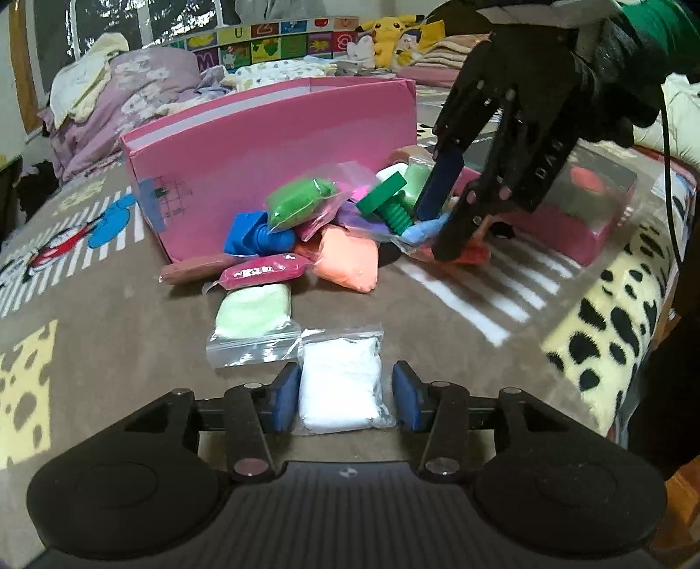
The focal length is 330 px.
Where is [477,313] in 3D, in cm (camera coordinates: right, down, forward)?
(7.8, 1.3, 18.6)

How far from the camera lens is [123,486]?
4.3 cm

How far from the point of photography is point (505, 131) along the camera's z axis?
135 millimetres

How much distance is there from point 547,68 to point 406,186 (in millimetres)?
146

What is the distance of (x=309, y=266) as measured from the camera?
0.658 ft

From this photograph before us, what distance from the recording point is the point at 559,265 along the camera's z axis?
216mm

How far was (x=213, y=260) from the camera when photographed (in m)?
0.200

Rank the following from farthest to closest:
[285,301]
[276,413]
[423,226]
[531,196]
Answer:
1. [423,226]
2. [285,301]
3. [531,196]
4. [276,413]

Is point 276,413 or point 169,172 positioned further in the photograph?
point 169,172

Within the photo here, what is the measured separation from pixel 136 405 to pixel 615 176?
524 mm

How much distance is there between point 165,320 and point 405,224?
183 mm

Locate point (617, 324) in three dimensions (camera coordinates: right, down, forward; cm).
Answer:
(19.0, 2.3, 17.1)

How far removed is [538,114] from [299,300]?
16.8 cm

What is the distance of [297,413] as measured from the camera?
0.457ft

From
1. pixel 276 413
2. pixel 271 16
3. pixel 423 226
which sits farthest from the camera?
pixel 271 16

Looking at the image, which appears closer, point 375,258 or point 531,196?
point 531,196

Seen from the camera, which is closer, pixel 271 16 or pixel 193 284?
pixel 193 284

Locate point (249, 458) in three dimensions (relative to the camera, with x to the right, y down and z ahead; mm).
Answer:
(-21, 36, 62)

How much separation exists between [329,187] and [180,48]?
168.6cm

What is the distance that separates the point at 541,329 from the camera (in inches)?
6.79

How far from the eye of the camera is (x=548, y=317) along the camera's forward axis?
0.587ft

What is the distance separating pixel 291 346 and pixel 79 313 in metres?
0.205

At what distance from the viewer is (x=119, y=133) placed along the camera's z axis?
822 mm
